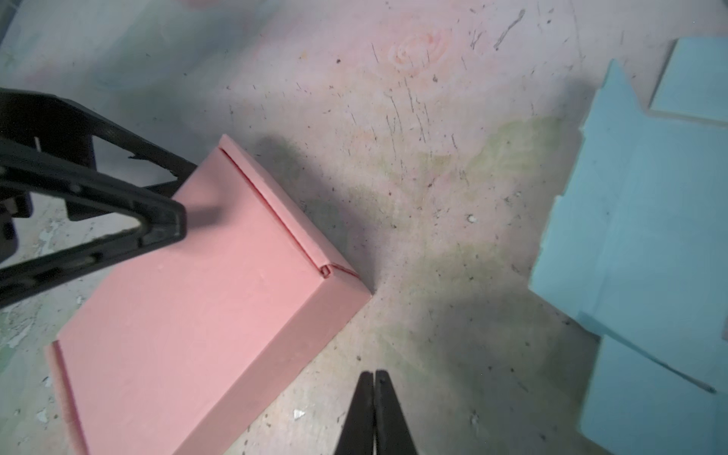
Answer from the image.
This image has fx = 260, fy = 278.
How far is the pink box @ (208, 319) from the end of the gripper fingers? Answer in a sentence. Measured at the fingertips, my distance to the pink box @ (208, 319) is 80 millimetres.
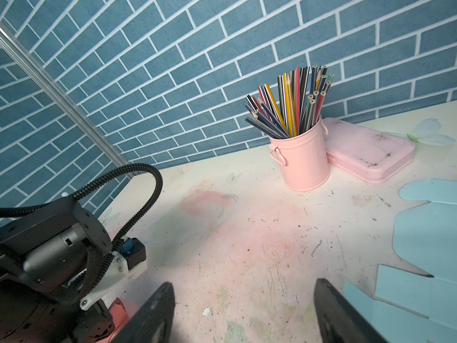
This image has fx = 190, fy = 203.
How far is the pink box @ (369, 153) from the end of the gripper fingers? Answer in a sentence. Measured at the fingertips, my distance to the pink box @ (369, 153) is 338 millimetres.
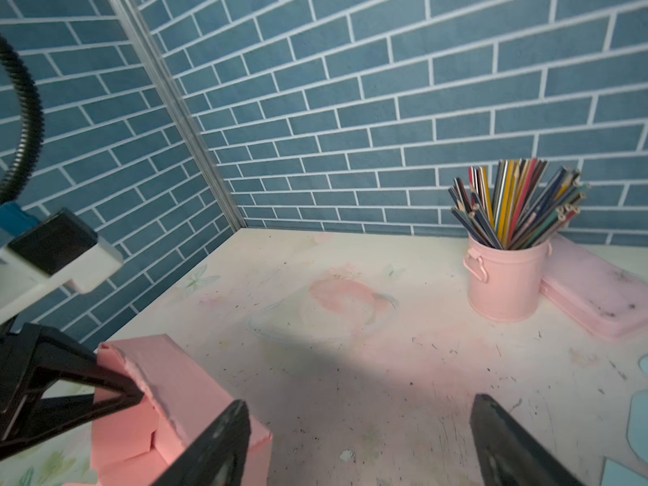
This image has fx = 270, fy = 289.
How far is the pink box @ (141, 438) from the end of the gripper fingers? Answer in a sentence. Measured at the fingertips, my distance to the pink box @ (141, 438) is 253 millimetres.
